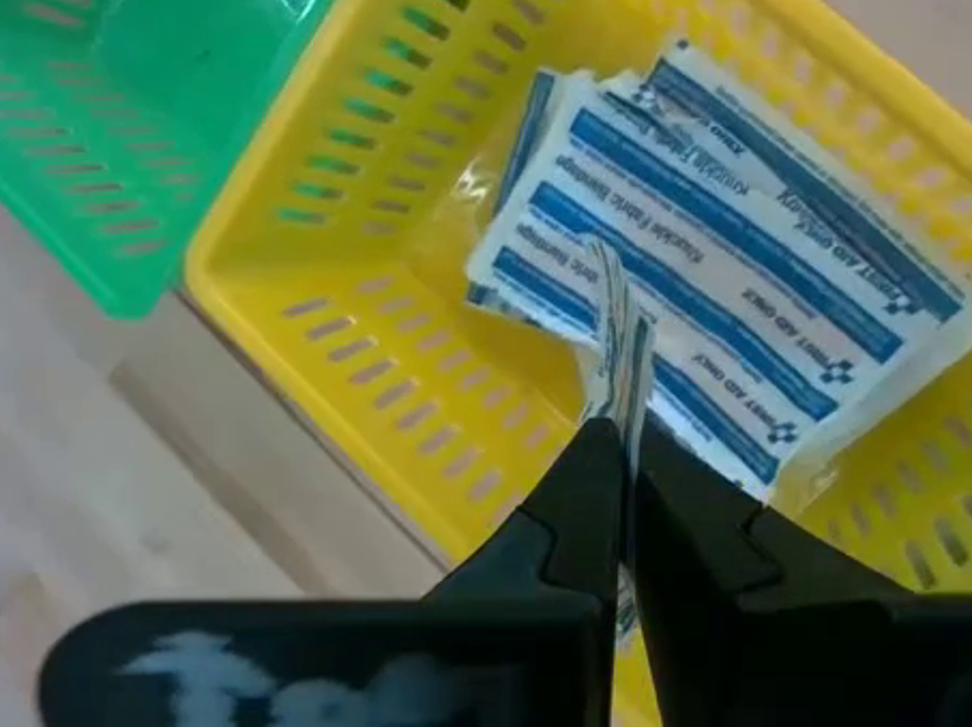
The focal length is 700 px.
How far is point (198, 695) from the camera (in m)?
0.036
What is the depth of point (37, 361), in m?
0.239
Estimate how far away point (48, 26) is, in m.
0.193
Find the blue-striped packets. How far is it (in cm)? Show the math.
Pixel: (745, 277)
Opposite edges: (523, 125), (885, 414)
Span in the image = sqrt((885 - 523)**2 + (414 - 125)**2) = 463 px
True span ~ 9.9 cm
Distance = focal length * true span / span in the image = 700 * 9.9 / 463 = 15.0 cm
